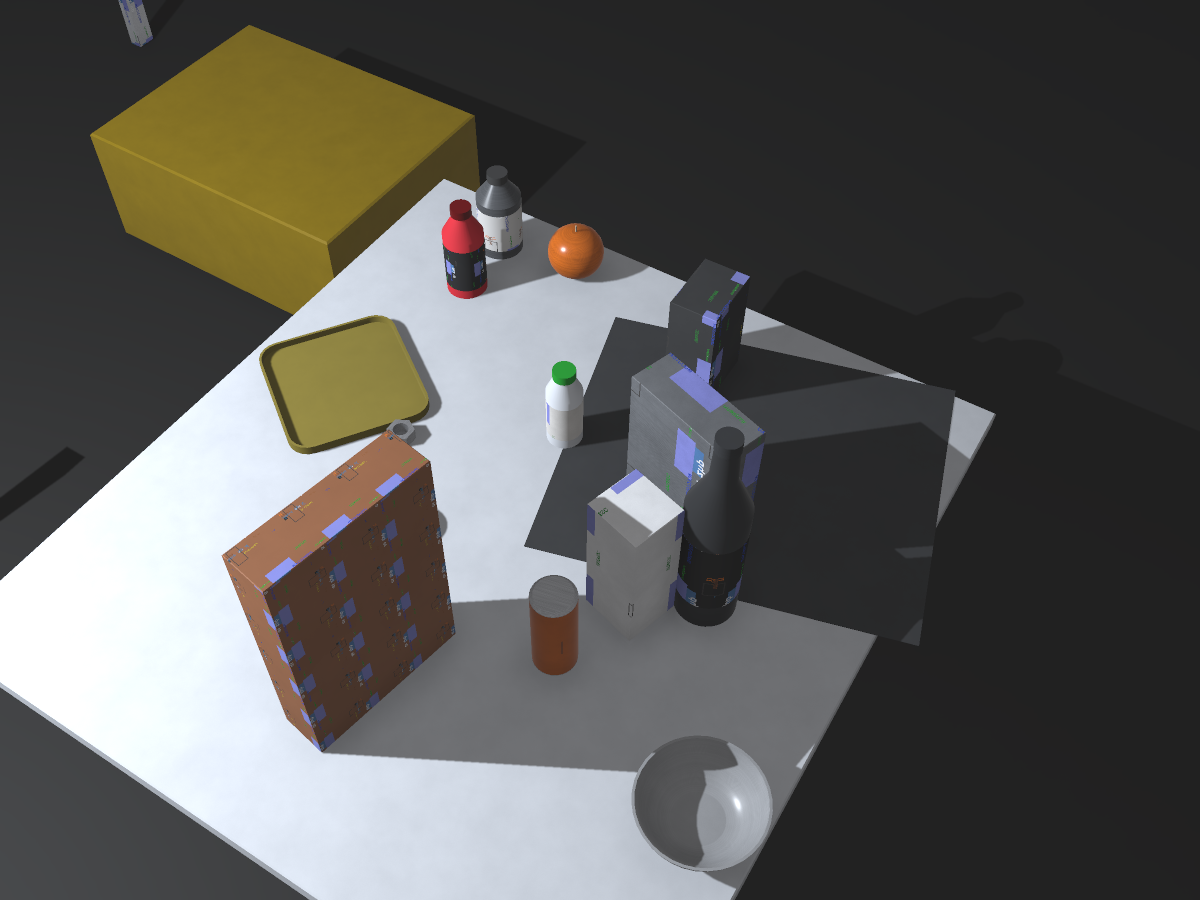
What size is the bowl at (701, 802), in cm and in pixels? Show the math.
Real size ≈ 14.2 cm
Edge pixels: (651, 753), (752, 853)
Size in pixels = √((752 - 651)² + (853 - 753)²) = 142 px
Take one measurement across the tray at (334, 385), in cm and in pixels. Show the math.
Real size ≈ 19.1 cm
Edge pixels: (274, 404), (411, 361)
Size in pixels = √((411 - 274)² + (404 - 361)²) = 144 px
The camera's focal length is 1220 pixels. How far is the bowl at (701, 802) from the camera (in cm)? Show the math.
Distance from the camera = focal length · real size / size in pixels = 1220 · 14.2 / 142 = 122.0 cm
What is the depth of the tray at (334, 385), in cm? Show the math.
Distance from the camera = focal length · real size / size in pixels = 1220 · 19.1 / 144 = 161.8 cm
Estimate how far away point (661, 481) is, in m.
1.480
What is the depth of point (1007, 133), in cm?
303.9
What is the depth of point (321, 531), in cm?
111.3
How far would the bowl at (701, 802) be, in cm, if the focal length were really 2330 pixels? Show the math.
Distance from the camera = focal length · real size / size in pixels = 2330 · 14.2 / 142 = 233.0 cm
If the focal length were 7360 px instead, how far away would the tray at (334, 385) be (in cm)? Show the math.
Distance from the camera = focal length · real size / size in pixels = 7360 · 19.1 / 144 = 976.2 cm
